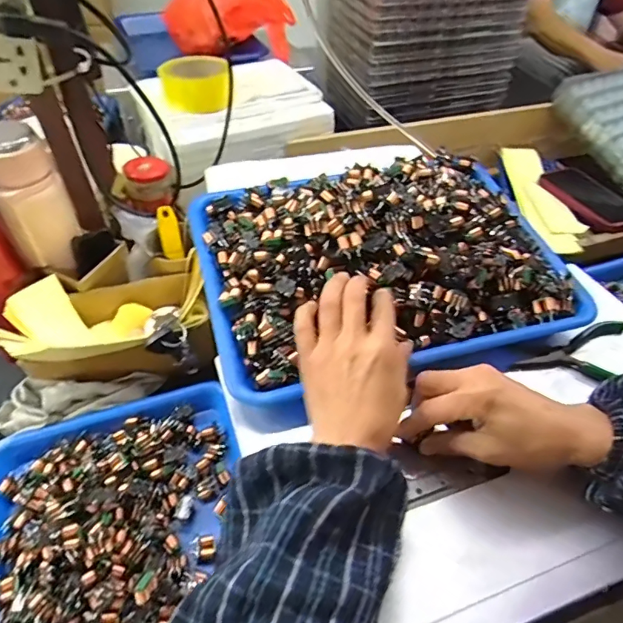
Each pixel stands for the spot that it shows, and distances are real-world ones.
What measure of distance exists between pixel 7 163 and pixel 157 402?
0.953ft

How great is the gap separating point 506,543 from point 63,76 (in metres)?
0.614

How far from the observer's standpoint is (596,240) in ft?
2.304

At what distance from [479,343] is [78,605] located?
37.8 cm

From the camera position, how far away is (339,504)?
0.847 ft

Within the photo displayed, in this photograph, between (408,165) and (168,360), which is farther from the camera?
(168,360)

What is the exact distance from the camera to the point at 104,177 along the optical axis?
628 millimetres

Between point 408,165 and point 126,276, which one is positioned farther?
point 126,276

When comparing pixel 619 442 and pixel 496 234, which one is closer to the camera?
pixel 619 442

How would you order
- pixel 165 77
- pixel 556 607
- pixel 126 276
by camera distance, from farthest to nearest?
pixel 165 77 → pixel 126 276 → pixel 556 607

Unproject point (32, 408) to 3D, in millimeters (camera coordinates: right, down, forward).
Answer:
(-285, 99, 489)

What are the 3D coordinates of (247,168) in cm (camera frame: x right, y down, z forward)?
(-8.3, -18.5, 62.0)

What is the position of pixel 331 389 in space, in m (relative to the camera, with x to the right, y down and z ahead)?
(0.013, 0.052, 0.318)

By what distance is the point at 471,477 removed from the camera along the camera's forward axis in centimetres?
34.4

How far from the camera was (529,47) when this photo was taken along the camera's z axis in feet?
4.357

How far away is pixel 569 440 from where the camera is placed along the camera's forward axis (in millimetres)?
296

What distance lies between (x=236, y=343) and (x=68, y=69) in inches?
15.53

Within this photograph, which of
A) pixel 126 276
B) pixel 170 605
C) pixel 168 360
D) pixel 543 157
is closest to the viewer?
pixel 170 605

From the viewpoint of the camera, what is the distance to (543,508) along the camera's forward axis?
32.1 centimetres

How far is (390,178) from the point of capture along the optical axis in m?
0.481

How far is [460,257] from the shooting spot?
406 mm

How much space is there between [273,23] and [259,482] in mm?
940

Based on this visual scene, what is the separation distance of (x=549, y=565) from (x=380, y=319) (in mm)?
188
